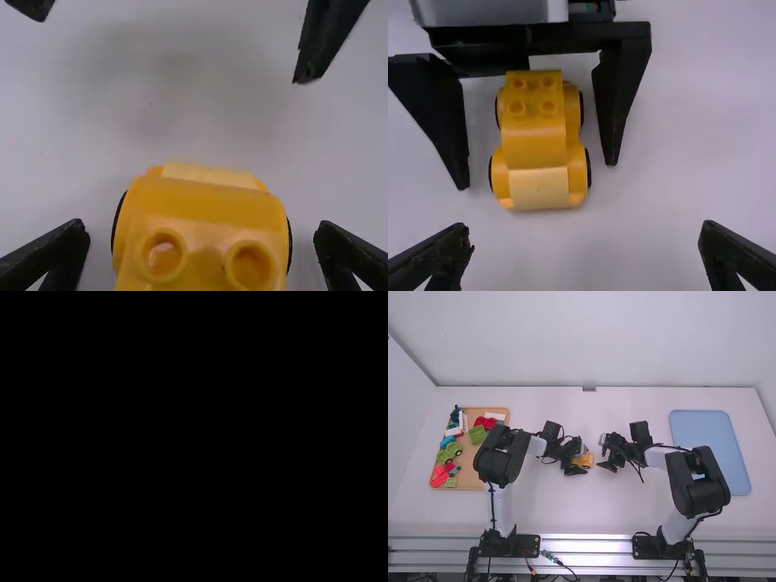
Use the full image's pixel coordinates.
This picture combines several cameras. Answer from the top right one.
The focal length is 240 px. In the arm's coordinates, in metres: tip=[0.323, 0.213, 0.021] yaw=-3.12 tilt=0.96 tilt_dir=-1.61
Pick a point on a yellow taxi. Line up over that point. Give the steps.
Yellow taxi: at (535, 144)
Spot straight below the gripper: (577, 251)
Offset right in the image ≈ -0.025 m
Offset up in the image ≈ 0.047 m
Image right, in the arm's axes = (cos(yaw), sin(yaw)) = (cos(-3.12), sin(-3.12)) = (-1.000, -0.022)
Image up, in the arm's axes = (-sin(yaw), cos(yaw)) = (0.022, -1.000)
Move = offset right · image right + offset up · image up = -0.025 · (-1.000, -0.022) + 0.047 · (0.022, -1.000) = (0.026, -0.046) m
New position = tip + move = (0.323, 0.213) + (0.026, -0.046) = (0.349, 0.167) m
Distance to move = √(0.026² + (-0.046)²) = 0.053 m
Lined up before moving (within 0.02 m)? 0.053 ≥ 0.02, so no
